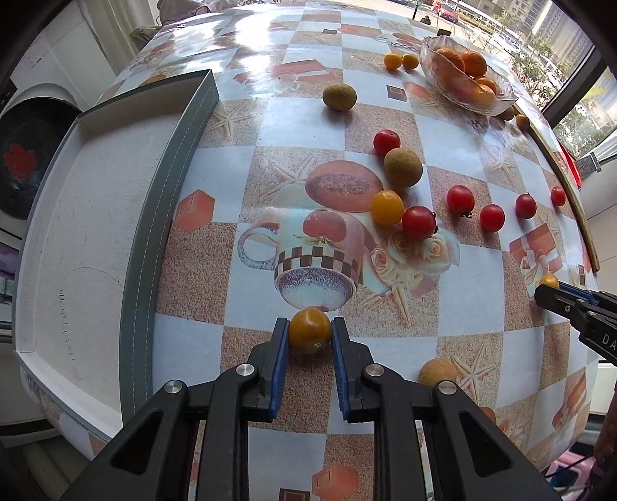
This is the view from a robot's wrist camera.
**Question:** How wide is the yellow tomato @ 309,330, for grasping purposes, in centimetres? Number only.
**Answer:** 2.1

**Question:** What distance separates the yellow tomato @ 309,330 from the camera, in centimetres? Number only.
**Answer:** 11.0

